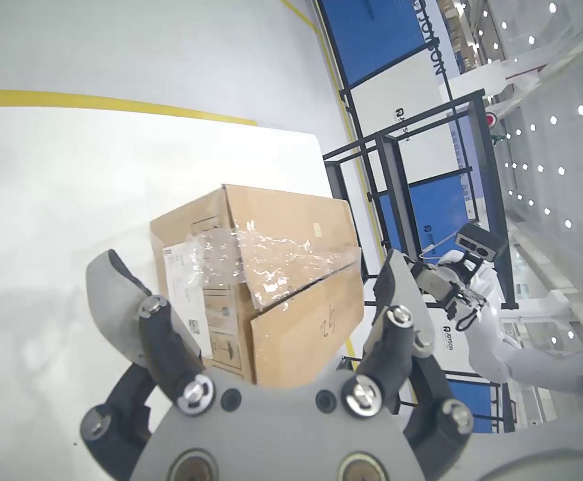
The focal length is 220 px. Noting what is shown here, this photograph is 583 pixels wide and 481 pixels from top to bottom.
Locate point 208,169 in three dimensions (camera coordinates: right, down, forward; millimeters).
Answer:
(-145, -123, 378)

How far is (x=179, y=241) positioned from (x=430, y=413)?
0.25 metres

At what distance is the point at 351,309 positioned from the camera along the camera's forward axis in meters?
0.39

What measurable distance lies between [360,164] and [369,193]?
0.42m

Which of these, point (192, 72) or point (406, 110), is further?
point (406, 110)

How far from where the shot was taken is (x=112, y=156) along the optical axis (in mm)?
259

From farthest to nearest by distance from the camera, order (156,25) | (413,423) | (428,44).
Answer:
(428,44) → (156,25) → (413,423)

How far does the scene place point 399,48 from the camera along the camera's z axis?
2.42m

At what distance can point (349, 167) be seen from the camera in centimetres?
276.6

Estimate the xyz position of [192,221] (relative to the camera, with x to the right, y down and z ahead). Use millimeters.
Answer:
(-104, -20, 228)

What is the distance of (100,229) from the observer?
0.24m

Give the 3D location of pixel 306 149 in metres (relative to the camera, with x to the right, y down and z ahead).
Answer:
(0.047, -0.280, 0.684)

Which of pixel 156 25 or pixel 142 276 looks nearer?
pixel 142 276

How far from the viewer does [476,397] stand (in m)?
2.59

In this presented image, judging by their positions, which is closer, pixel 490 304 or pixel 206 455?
pixel 206 455

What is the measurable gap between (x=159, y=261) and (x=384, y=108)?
10.427 ft

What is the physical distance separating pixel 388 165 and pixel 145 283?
0.95 metres

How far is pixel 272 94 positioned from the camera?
1699 millimetres

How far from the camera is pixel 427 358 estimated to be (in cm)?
7.9

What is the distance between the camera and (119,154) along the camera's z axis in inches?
10.52

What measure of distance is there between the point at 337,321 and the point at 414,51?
3.24 meters

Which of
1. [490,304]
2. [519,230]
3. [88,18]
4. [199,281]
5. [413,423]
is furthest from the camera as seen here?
[519,230]

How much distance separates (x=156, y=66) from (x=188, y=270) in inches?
48.65
